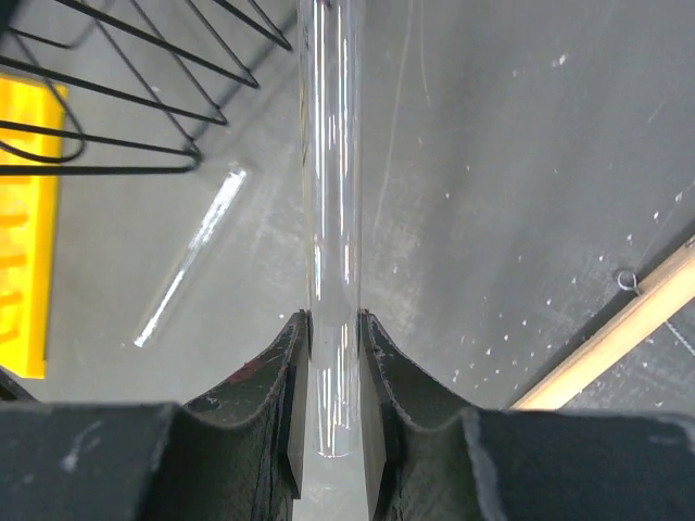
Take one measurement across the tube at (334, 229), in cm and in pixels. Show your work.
Actual size ≈ 1.6 cm
Opposite edges: (306, 229), (359, 229)
Size in pixels = 359 − 306 = 53 px
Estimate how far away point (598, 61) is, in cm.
18.5
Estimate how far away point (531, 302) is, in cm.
20.8
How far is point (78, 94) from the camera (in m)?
0.301
